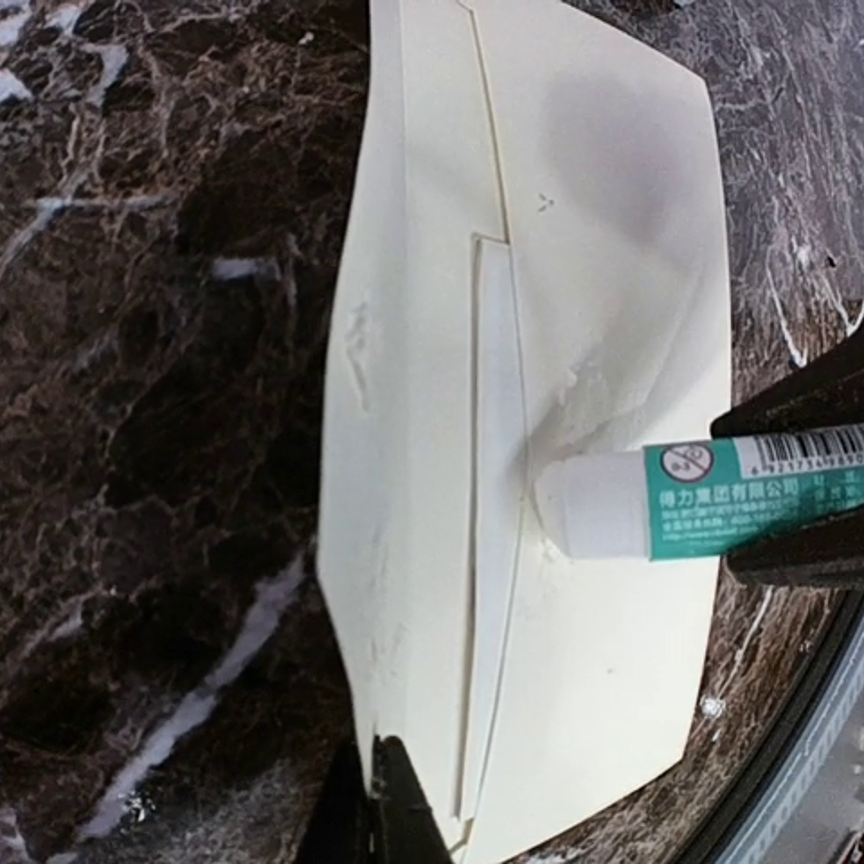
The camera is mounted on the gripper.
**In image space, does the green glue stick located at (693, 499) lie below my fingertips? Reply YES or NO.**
NO

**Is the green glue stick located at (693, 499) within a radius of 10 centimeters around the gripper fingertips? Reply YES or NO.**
YES

